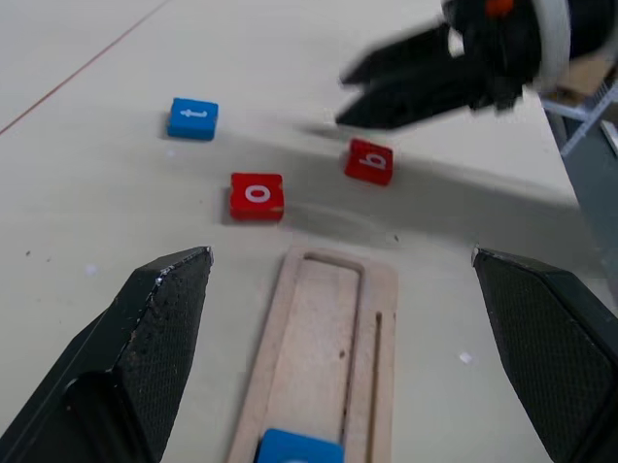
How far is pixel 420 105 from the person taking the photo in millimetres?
207

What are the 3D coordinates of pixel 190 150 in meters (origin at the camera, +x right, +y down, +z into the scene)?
(-0.071, -0.048, 0.229)

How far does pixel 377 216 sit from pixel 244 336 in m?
0.11

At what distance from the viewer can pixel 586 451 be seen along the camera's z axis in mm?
62

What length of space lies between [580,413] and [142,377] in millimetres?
73

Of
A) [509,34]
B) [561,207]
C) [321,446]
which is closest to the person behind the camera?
[321,446]

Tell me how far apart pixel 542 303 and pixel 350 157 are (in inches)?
7.17

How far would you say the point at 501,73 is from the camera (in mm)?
182

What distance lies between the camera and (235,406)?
0.478ft

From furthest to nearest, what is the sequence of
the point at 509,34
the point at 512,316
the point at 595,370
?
the point at 509,34, the point at 512,316, the point at 595,370

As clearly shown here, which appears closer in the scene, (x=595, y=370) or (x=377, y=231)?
(x=595, y=370)

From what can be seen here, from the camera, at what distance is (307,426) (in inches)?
5.78

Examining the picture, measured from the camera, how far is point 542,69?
17.7 cm

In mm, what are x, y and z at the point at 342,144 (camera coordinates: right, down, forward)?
(23, -60, 263)

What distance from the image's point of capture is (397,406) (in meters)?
0.16

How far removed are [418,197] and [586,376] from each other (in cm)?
19.2

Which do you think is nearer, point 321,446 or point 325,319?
point 321,446

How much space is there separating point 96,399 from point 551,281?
3.23 inches

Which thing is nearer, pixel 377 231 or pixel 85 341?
pixel 85 341

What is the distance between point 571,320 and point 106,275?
16.9 cm

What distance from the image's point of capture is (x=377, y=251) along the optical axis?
0.21 metres

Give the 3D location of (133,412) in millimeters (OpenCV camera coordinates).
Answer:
(-28, 29, 61)

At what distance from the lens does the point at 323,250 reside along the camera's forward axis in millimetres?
200
